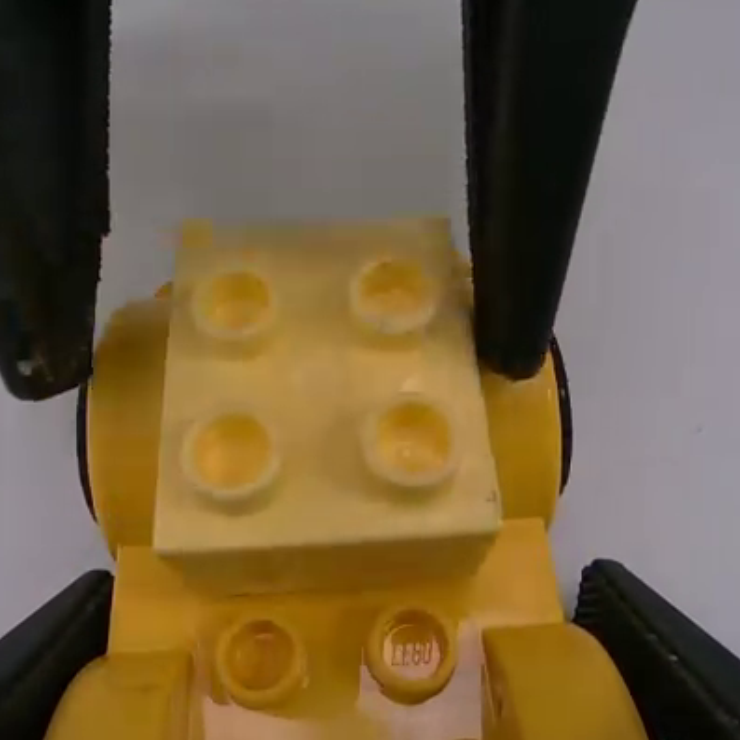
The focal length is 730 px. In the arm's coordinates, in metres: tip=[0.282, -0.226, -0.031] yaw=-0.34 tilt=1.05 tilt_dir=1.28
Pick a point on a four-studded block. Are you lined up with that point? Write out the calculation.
Four-studded block: pixel (327, 450)
Spot straight below the gripper: (351, 608)
Error right in the image ≈ 0.000 m
Error up in the image ≈ 0.009 m
Image right, in the arm's axes = (cos(yaw), sin(yaw)) = (cos(-0.34), sin(-0.34)) = (0.943, -0.333)
Image up, in the arm's axes = (-sin(yaw), cos(yaw)) = (0.333, 0.943)
Move = error right · image right + error up · image up = 0.000 · (0.943, -0.333) + 0.009 · (0.333, 0.943) = (0.003, 0.008) m
Goal = tip + move = (0.282, -0.226) + (0.003, 0.008) = (0.285, -0.218) m
Length of the move = √(0.003² + 0.008²) = 0.009 m
Lined up (within 0.02 m)? 0.009 < 0.02, so yes
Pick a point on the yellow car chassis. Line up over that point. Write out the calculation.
Yellow car chassis: pixel (528, 582)
Spot straight below the gripper: (351, 608)
Error right in the image ≈ 0.022 m
Error up in the image ≈ -0.001 m
Image right, in the arm's axes = (cos(yaw), sin(yaw)) = (cos(-0.34), sin(-0.34)) = (0.943, -0.333)
Image up, in the arm's axes = (-sin(yaw), cos(yaw)) = (0.333, 0.943)
Move = error right · image right + error up · image up = 0.022 · (0.943, -0.333) + (-0.001) · (0.333, 0.943) = (0.020, -0.008) m
Goal = tip + move = (0.282, -0.226) + (0.020, -0.008) = (0.302, -0.234) m
Length of the move = √(0.020² + (-0.008)²) = 0.022 m
Already lined up (within 0.02 m)? 0.022 ≥ 0.02, so no
